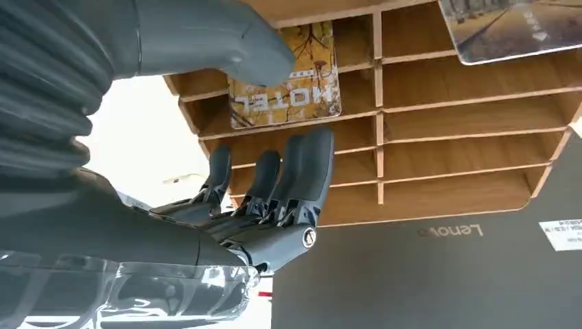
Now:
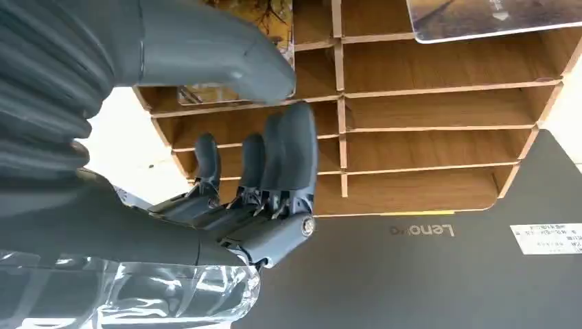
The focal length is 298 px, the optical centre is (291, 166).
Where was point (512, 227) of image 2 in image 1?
[541, 224]
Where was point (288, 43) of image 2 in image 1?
[331, 66]
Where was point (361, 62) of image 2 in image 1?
[399, 81]
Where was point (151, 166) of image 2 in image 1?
[176, 181]
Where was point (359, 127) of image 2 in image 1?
[396, 139]
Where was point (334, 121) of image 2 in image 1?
[370, 135]
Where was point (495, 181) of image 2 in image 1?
[527, 182]
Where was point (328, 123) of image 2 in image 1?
[363, 137]
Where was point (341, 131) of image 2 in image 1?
[379, 143]
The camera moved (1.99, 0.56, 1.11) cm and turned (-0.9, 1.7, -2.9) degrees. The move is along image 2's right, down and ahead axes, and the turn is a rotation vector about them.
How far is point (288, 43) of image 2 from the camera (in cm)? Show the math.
Match in image 1: (331, 66)
Lens distortion: small
Without the rotation = (331, 66) rotated by (0.9, -1.7, 2.9) degrees = (327, 63)
Shift in x = 327 - 288 = 39 px
Pixels from centre = 327 - 291 = 36 px
Depth = (focal length × move right - pixels from centre × move ahead) / shift = (298 × 1.99 - 36 × 1.11) / 39 = (593.02 - 39.96) / 39 = 553.06 / 39 = 14.2 cm
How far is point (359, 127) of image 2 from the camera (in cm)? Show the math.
Match in image 1: (396, 139)
Lens distortion: small
Without the rotation = (396, 139) rotated by (0.9, -1.7, 2.9) degrees = (388, 140)
Shift in x = 388 - 359 = 29 px
Pixels from centre = 388 - 291 = 97 px
Depth = (focal length × move right - pixels from centre × move ahead) / shift = (298 × 1.99 - 97 × 1.11) / 29 = (593.02 - 107.67) / 29 = 485.35 / 29 = 16.7 cm
